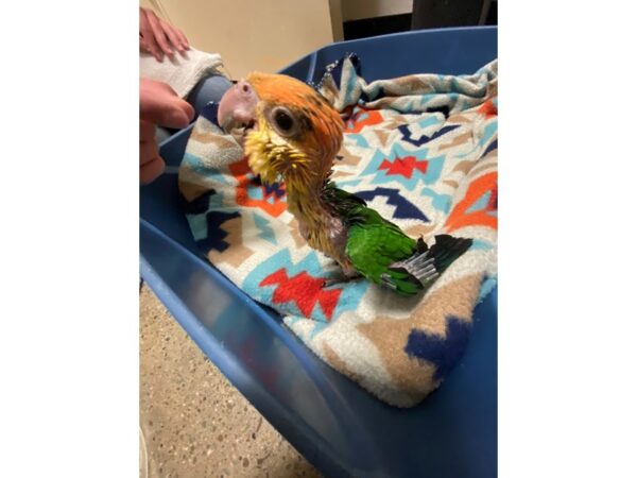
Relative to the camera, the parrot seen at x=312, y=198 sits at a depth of 9 in.
